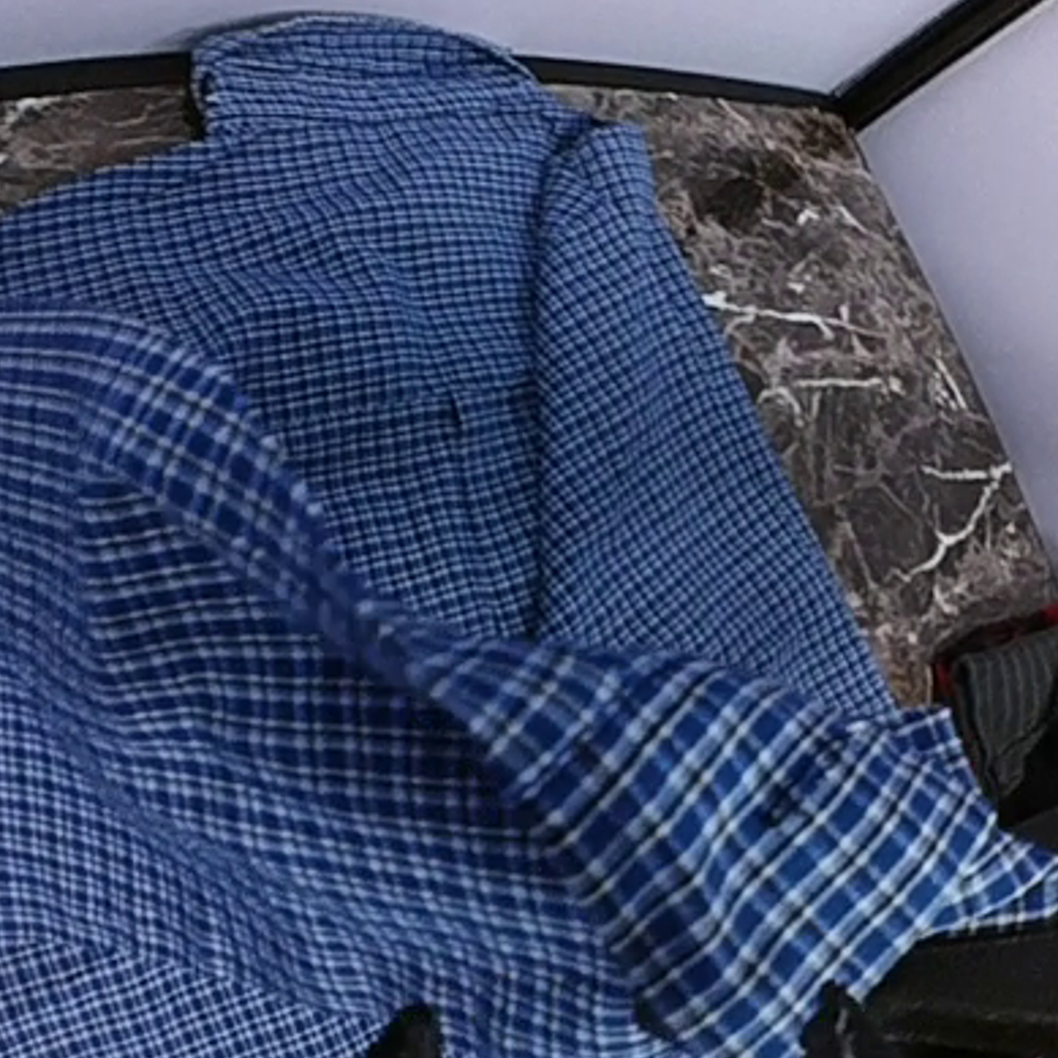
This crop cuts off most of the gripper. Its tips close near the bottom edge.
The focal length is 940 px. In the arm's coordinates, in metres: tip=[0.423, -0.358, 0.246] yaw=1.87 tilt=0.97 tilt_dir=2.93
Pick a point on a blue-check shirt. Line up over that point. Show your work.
Blue-check shirt: pixel (474, 700)
Going straight down, the gripper lands at: (216, 941)
Gap right in the image ~ -0.007 m, after correcting for the viewing angle (in raw pixels, the point is right of the landing spot)
Gap up in the image ~ 0.043 m
Image right, in the arm's axes = (cos(yaw), sin(yaw)) = (cos(1.87), sin(1.87)) = (-0.295, 0.956)
Image up, in the arm's axes = (-sin(yaw), cos(yaw)) = (-0.956, -0.295)
Move = gap right * image right + gap up * image up = -0.007 * (-0.295, 0.956) + 0.043 * (-0.956, -0.295) = (-0.039, -0.019) m
Goal = tip + move = (0.423, -0.358) + (-0.039, -0.019) = (0.384, -0.377) m
Length of the move = sqrt((-0.039)**2 + (-0.019)**2) = 0.043 m
Lined up already (within 0.02 m)? 0.043 >= 0.02, so no
